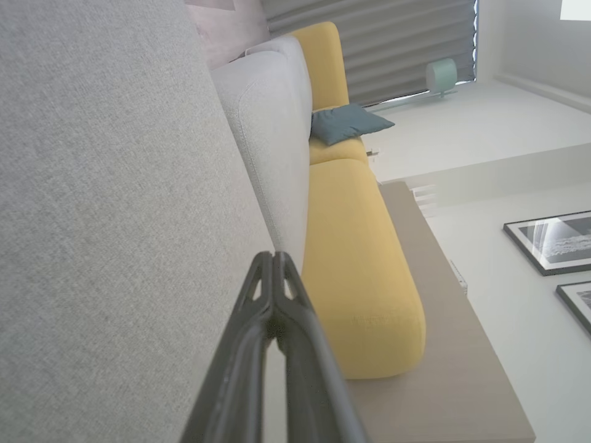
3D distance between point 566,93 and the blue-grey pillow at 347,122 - 2.03 m
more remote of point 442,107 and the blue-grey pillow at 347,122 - point 442,107
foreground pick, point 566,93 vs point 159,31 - point 159,31
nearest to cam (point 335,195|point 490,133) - point 335,195
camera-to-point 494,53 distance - 3.40 m
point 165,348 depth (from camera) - 0.19 m
